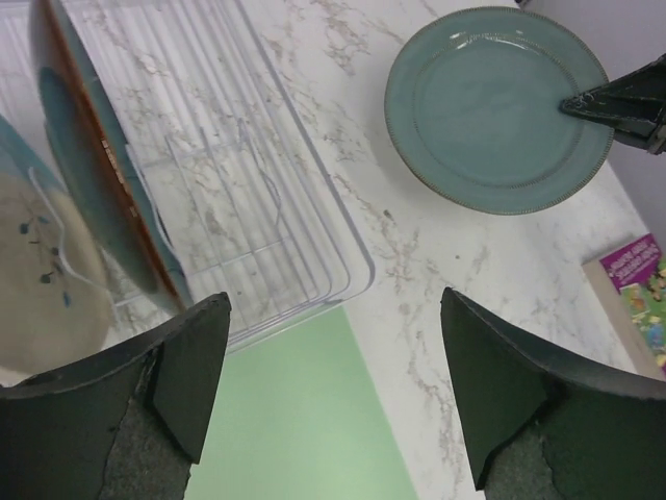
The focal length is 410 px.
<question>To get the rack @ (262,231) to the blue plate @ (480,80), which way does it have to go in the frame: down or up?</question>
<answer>up</answer>
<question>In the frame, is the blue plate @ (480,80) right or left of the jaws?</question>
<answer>right</answer>
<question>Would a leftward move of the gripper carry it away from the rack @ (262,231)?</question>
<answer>nope</answer>
